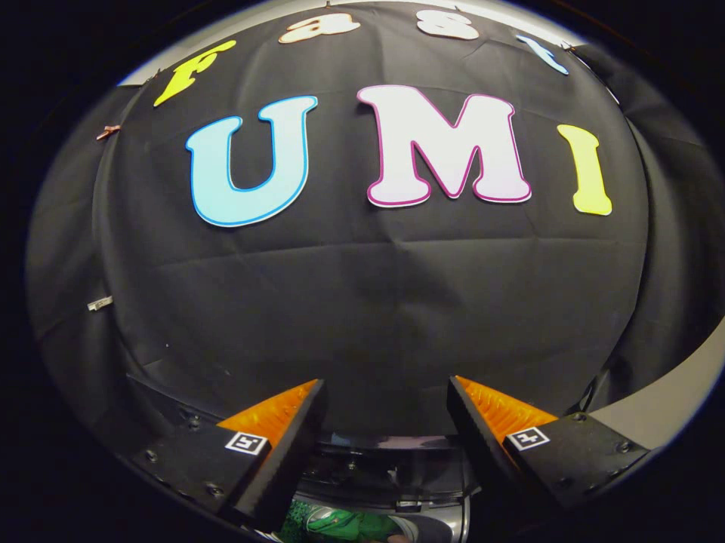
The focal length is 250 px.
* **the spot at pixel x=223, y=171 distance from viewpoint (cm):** 42.4
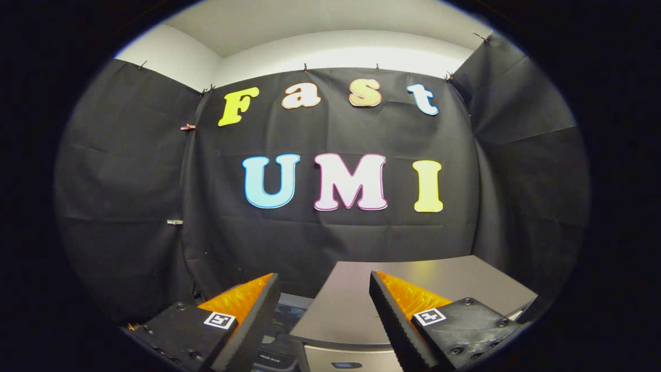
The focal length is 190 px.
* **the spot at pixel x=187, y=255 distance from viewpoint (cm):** 84.6
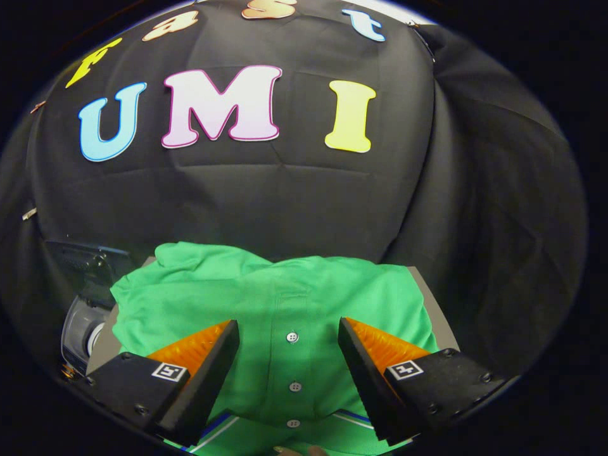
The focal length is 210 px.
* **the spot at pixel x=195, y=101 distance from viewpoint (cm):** 42.7
